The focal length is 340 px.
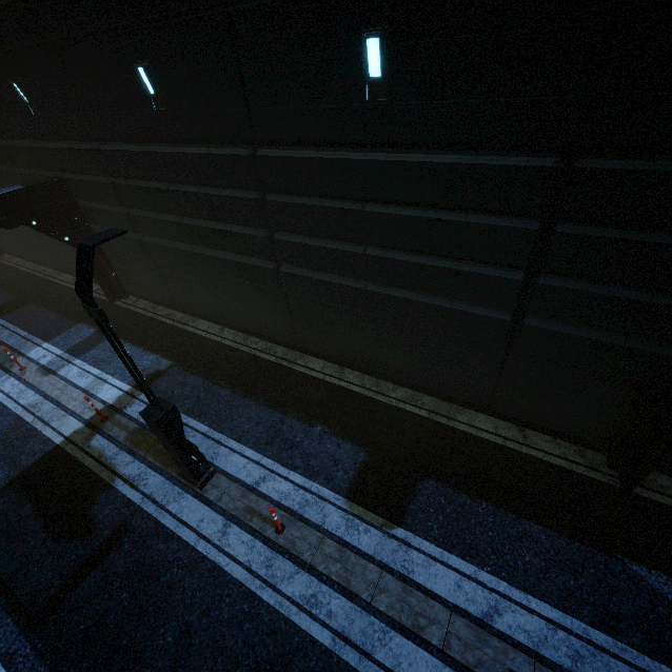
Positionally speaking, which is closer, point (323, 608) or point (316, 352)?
point (323, 608)

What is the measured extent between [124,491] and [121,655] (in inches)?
122

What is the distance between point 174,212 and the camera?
988 cm

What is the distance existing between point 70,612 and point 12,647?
0.88 metres

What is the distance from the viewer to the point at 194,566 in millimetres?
6518

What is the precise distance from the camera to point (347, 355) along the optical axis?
33.5 ft

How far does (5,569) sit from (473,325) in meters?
10.7

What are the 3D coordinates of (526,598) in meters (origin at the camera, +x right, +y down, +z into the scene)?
(3.23, 4.46, 5.73)

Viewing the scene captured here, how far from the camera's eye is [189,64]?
710cm

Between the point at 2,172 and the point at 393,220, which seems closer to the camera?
the point at 393,220

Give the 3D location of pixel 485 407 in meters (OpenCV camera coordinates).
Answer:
(3.85, 1.83, 8.69)

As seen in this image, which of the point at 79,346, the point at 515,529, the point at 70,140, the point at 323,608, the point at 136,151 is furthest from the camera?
the point at 79,346

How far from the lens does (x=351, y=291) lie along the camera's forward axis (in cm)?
831

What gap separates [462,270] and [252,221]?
527 cm

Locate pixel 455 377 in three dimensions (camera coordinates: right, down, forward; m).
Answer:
(3.05, 1.06, 8.58)

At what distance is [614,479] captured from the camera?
7.11 m

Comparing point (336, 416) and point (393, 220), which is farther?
point (336, 416)

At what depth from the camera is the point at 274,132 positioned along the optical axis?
705 cm

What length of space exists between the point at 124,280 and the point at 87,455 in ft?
28.2

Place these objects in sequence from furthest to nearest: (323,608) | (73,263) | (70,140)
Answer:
(73,263), (70,140), (323,608)

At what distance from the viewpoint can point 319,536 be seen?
672 cm

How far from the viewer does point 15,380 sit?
1118cm

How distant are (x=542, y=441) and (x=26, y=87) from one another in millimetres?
17501
